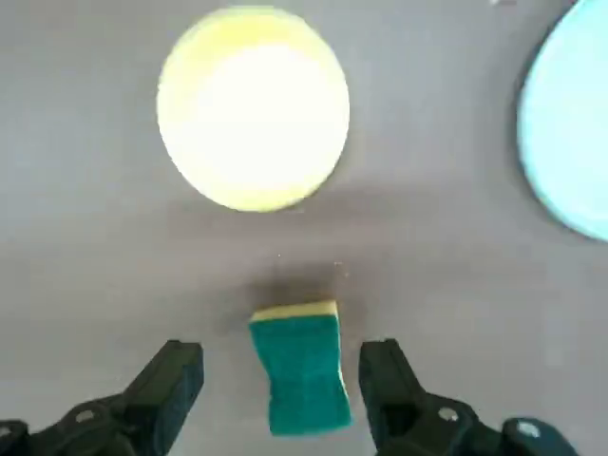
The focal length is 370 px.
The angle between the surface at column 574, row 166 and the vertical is 75°.
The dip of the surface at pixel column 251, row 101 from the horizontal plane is 8°.
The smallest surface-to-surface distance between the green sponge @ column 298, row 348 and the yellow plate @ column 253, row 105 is 3.0 inches.
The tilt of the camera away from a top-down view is 13°.
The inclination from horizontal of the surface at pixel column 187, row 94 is 27°.
